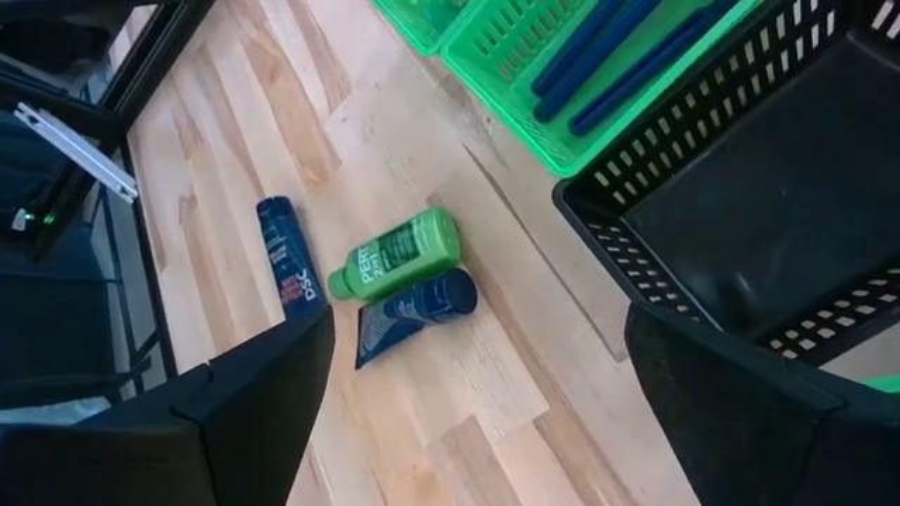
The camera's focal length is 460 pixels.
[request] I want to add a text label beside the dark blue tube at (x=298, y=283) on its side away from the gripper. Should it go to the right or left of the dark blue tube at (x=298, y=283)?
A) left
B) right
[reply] A
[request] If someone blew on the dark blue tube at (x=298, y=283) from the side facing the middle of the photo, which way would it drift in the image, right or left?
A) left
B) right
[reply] A
